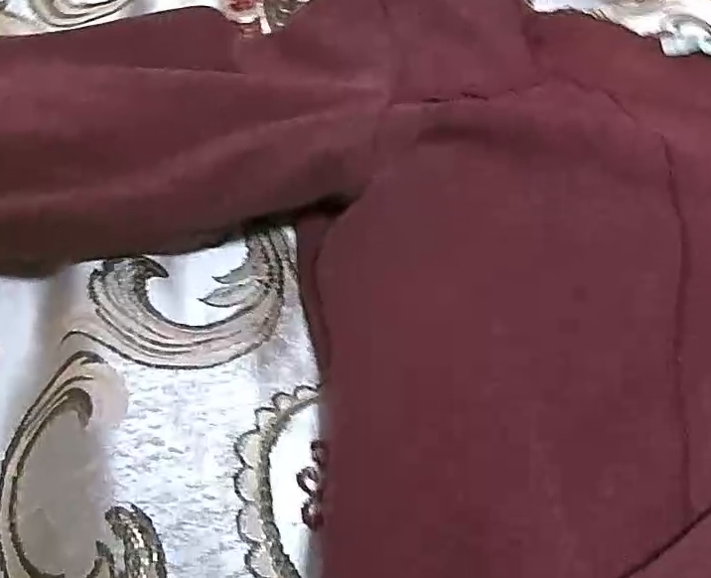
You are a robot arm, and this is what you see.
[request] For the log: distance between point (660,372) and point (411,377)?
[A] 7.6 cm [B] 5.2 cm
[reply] [A] 7.6 cm
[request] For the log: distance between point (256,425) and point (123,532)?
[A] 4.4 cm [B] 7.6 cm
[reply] [A] 4.4 cm
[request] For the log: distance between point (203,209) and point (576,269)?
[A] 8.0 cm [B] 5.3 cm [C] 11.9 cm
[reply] [C] 11.9 cm
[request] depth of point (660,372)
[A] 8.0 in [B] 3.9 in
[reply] [A] 8.0 in
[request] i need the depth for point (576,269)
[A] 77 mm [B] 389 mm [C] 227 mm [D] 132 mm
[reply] [C] 227 mm
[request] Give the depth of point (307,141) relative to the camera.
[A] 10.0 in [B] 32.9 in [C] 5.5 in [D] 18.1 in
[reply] [A] 10.0 in
